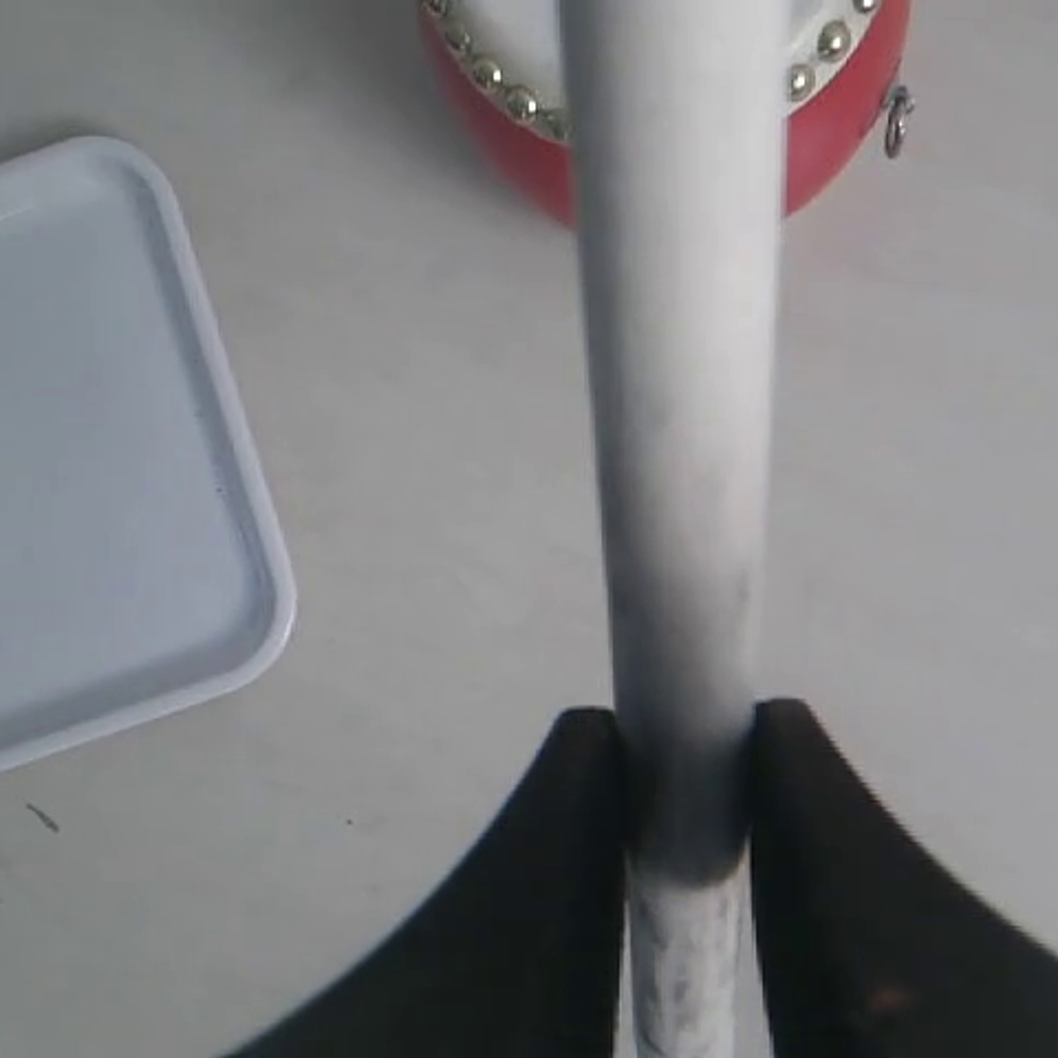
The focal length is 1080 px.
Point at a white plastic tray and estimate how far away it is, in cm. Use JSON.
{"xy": [126, 567], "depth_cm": 37.1}
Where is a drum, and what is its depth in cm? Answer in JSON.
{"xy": [494, 49], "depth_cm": 26.9}
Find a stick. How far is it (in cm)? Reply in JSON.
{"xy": [675, 87], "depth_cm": 6.9}
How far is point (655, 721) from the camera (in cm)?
10.2
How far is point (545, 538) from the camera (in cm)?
36.3
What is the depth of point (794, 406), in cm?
36.0
